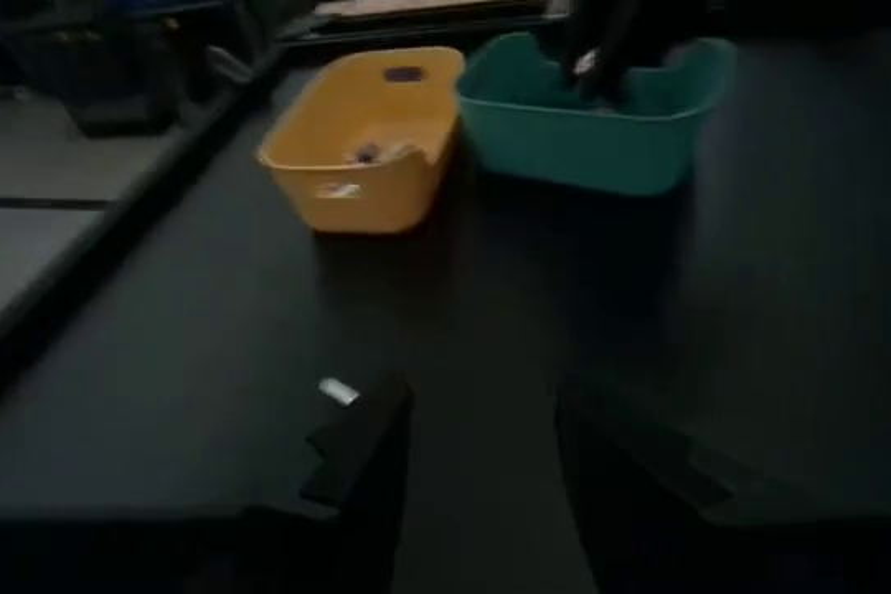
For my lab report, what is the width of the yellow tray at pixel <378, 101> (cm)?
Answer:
~11.8 centimeters.
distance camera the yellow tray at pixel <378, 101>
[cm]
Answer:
~42.4 centimeters.
